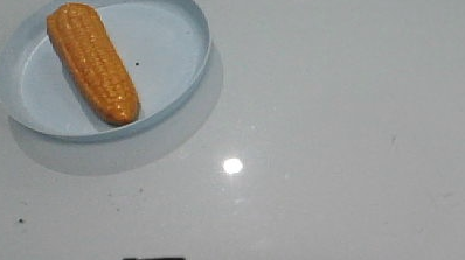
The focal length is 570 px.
How far is the corn seen at 77,30 from where the picture was taken (millimetres)? Digits only.
481
Width across the corn seen at 77,30, please. Report lengths in millimetres. Digits only.
39
Find the depth of the plate seen at 157,27. Report lengths in millimetres. Digits only.
537
